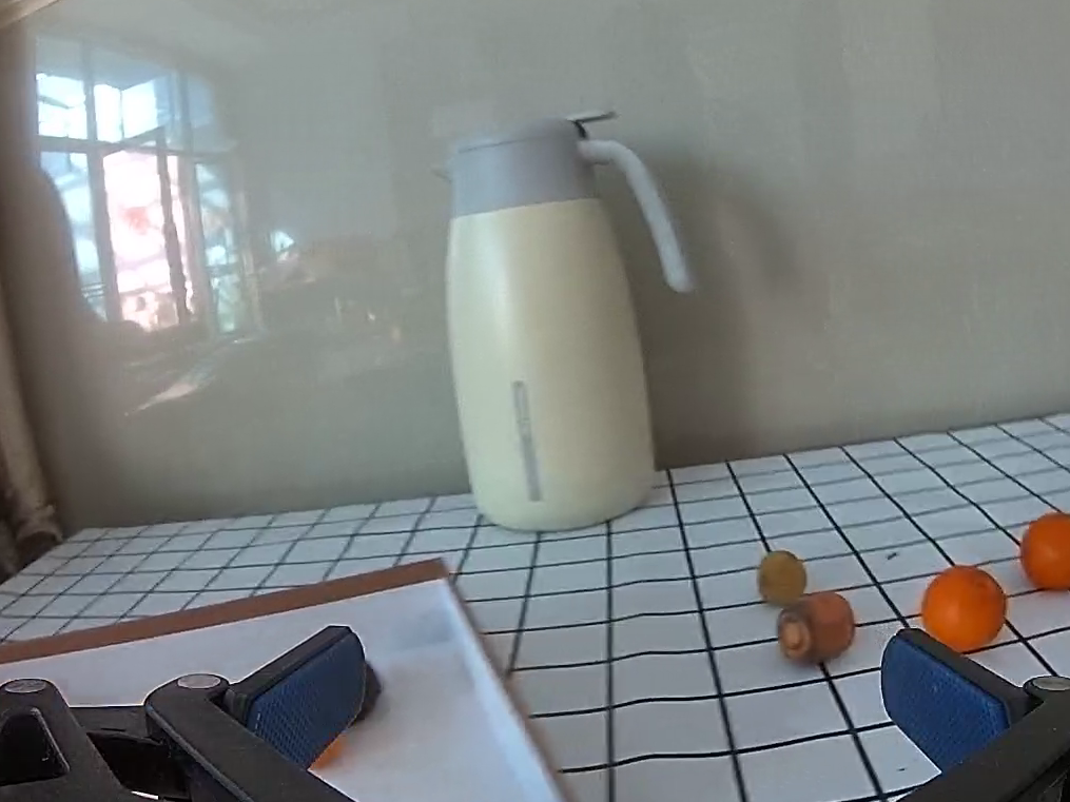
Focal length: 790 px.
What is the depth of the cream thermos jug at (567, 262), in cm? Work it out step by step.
Physical span ≈ 28.1 cm
Edge pixels: (561, 116), (580, 527)
Span in pixels = √((580 − 561)² + (527 − 116)²) = 411 px
Distance from the camera = focal length × physical span ÷ span in pixels = 790 × 28.1 ÷ 411 = 54.0 cm
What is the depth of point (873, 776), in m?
0.263
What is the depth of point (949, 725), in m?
0.108
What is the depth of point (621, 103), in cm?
61.1
